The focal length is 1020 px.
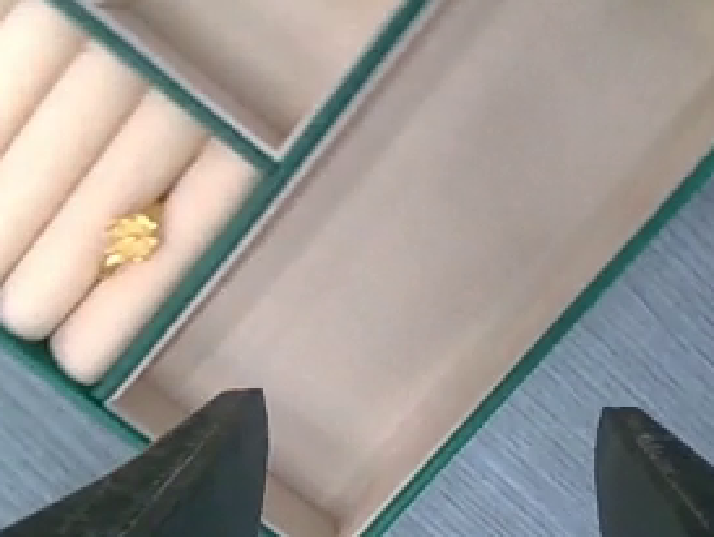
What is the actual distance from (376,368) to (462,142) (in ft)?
0.185

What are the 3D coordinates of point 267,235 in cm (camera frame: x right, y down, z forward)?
(-2.0, -0.7, 23.5)

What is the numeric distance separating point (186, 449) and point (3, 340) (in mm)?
116

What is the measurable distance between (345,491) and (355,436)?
1.4cm

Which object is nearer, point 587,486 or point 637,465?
point 637,465

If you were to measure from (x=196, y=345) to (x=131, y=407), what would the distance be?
0.022m

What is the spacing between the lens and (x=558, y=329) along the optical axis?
0.211m

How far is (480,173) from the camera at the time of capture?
8.93 inches

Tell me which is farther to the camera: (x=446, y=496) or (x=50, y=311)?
(x=446, y=496)

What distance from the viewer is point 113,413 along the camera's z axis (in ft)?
0.741

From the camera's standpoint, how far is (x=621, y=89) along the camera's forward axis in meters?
0.220

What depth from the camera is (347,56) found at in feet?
0.731

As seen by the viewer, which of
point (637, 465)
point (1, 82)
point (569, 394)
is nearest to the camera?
point (637, 465)

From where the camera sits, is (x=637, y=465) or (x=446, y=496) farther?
(x=446, y=496)

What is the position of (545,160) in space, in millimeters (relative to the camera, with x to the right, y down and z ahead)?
(42, -24, 225)

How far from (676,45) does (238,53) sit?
9.4 cm

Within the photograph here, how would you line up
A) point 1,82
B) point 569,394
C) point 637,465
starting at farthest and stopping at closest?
point 569,394
point 1,82
point 637,465

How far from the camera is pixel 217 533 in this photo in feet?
0.398

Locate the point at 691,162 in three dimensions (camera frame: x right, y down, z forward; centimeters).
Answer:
(6.9, -2.2, 20.6)

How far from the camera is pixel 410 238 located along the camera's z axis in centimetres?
23.2

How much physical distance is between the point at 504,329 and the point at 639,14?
0.076 meters

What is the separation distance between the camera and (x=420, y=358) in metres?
0.238

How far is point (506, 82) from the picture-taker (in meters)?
0.222
